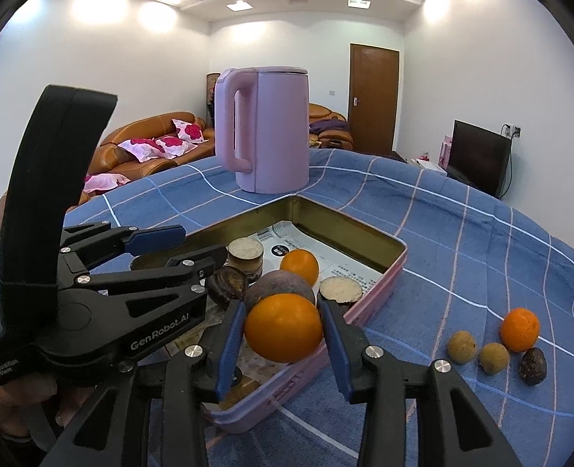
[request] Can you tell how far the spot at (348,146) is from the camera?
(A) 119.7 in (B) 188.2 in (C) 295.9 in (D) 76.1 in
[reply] A
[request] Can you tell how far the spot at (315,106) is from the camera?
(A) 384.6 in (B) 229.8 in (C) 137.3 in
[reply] C
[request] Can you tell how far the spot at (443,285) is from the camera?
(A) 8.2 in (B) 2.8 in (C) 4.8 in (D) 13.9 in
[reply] A
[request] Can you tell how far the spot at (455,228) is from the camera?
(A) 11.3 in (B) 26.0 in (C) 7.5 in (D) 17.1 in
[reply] A
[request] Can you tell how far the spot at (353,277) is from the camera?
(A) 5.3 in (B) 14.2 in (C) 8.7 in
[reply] C
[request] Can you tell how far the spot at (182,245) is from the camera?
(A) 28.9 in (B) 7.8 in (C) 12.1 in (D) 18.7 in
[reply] B
